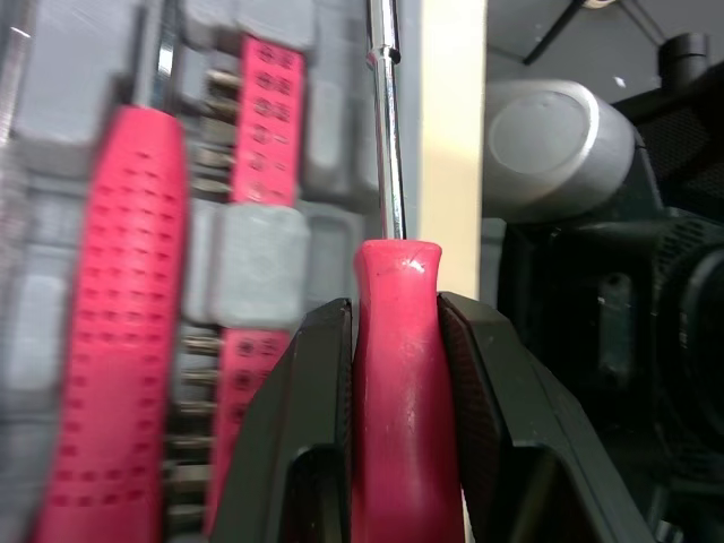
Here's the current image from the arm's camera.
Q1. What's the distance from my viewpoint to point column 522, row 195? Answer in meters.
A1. Around 0.28m.

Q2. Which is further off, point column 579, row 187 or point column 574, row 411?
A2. Point column 579, row 187.

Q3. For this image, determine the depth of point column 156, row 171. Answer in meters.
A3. Around 0.11m.

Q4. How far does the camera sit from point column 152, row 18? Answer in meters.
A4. Around 0.11m.

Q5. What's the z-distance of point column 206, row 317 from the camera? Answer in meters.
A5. Around 0.11m.

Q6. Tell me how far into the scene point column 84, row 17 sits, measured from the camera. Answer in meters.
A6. Around 0.11m.

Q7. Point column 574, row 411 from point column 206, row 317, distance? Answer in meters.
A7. Around 0.08m.

